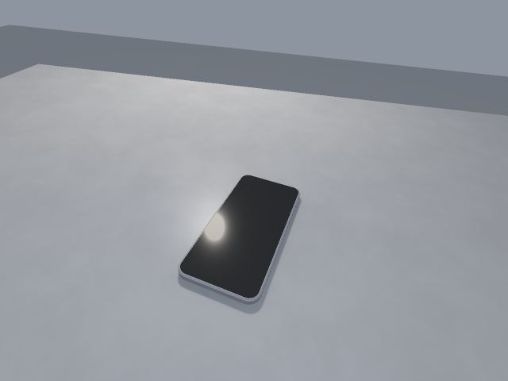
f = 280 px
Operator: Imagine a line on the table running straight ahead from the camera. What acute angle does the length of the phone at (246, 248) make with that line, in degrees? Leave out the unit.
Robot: 17
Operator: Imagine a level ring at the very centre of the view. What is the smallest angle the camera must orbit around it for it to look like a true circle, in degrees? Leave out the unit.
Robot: 50
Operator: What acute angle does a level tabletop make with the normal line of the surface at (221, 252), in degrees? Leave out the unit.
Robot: 90
